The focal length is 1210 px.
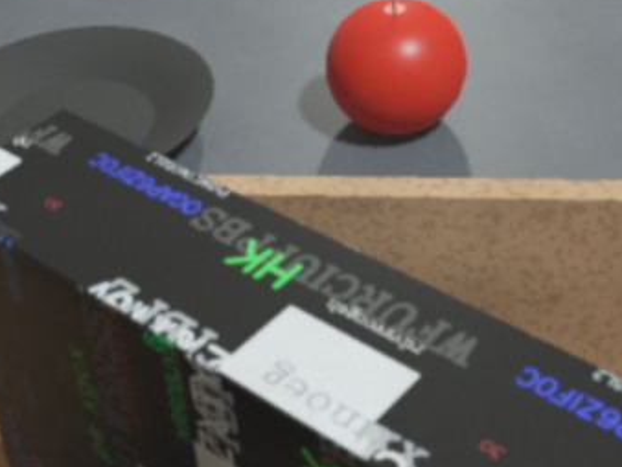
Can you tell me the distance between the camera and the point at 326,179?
46.5 centimetres

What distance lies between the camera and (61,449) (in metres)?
0.372

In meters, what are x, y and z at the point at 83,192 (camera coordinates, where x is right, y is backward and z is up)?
(-0.063, -0.334, 0.012)

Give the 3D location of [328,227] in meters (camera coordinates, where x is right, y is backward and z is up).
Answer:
(0.007, -0.467, 0.003)

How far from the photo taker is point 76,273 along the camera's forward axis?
308 mm

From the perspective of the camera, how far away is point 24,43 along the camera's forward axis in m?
0.759

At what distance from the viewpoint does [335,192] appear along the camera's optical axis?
1.503ft

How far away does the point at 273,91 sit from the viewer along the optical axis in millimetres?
735

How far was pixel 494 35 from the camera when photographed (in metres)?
0.769

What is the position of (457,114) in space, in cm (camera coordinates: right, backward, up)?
(8.4, -70.4, 6.9)

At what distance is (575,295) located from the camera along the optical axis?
47.7cm

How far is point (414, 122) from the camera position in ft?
2.176
